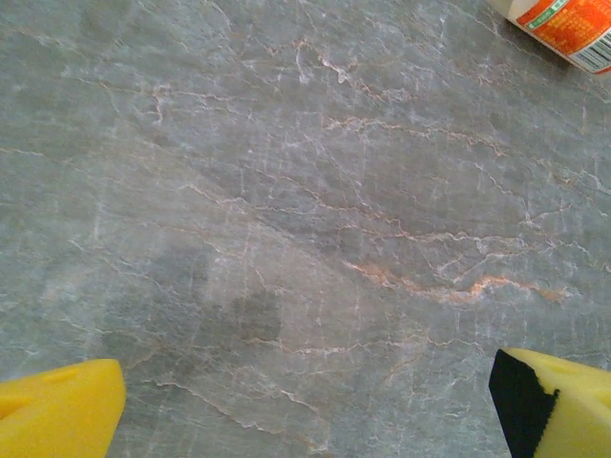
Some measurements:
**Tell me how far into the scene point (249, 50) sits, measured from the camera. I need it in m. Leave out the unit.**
0.21

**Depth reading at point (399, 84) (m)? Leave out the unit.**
0.24

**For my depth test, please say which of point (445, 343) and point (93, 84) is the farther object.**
point (445, 343)

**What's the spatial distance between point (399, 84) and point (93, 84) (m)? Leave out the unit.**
0.18

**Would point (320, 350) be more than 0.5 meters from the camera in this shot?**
Nope

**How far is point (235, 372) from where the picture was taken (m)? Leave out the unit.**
0.19

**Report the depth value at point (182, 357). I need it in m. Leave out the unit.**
0.19

